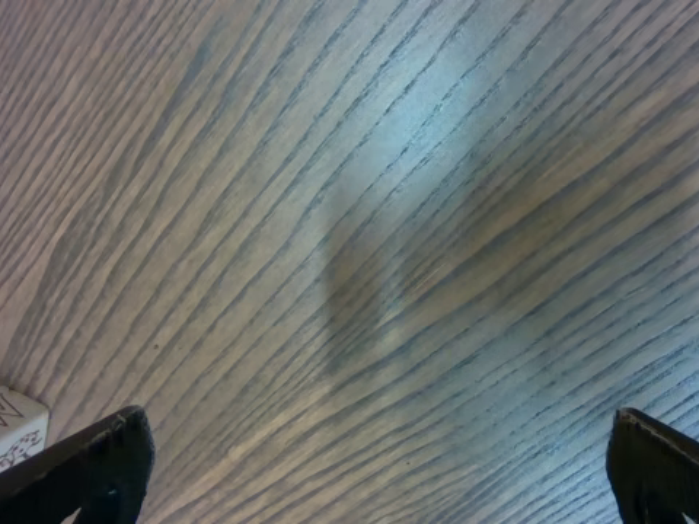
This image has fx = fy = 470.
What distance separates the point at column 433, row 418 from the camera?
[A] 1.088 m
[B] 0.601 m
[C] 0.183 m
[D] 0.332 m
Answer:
[C]
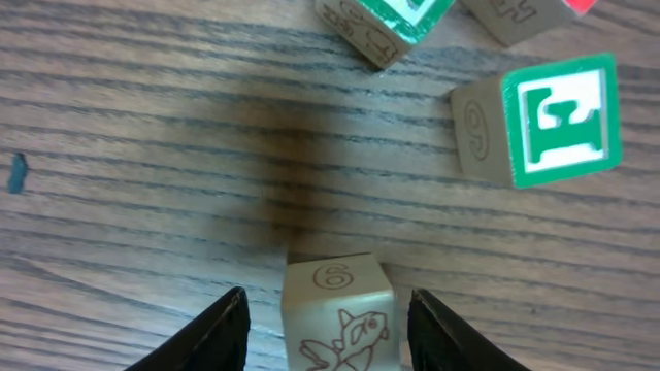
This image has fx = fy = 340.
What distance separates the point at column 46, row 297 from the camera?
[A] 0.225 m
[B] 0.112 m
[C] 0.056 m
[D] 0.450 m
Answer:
[B]
